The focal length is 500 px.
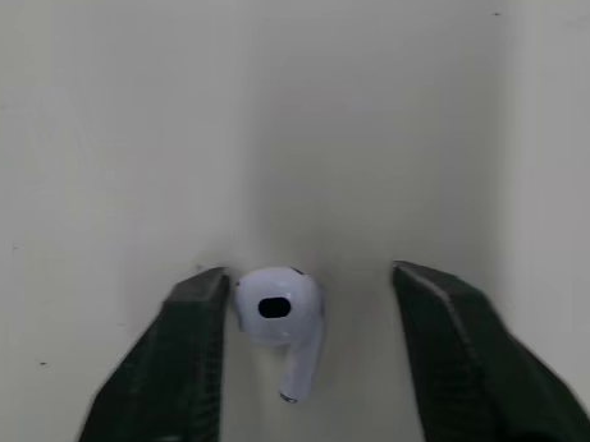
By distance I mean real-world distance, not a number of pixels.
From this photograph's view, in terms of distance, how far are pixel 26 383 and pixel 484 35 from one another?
4.99 inches

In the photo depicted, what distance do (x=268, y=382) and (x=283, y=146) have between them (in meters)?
0.053

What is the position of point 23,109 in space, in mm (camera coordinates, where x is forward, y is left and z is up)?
(97, 55, 23)

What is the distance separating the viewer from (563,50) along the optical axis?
99 millimetres

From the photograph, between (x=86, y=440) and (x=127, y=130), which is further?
(x=127, y=130)

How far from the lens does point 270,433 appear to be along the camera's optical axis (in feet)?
0.363

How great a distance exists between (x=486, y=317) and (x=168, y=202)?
0.212 ft

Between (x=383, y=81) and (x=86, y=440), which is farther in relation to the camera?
(x=383, y=81)

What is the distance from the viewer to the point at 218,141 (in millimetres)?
100

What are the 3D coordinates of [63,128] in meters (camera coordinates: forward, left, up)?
(0.098, 0.047, 0.019)

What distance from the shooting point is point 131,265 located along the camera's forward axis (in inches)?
4.16

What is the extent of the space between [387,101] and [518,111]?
1.05 inches

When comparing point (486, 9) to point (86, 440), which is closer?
point (86, 440)

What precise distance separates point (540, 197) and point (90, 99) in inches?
3.73

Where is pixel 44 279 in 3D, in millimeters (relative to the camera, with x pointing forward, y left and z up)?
(106, 55, -13)

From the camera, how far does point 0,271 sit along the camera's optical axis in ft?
0.345

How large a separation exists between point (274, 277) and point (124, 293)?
1.35 inches

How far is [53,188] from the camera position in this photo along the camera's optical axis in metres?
0.101

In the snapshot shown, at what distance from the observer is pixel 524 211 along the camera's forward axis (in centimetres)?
10.6

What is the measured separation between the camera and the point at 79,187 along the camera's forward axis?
101 mm

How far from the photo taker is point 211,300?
0.260 ft
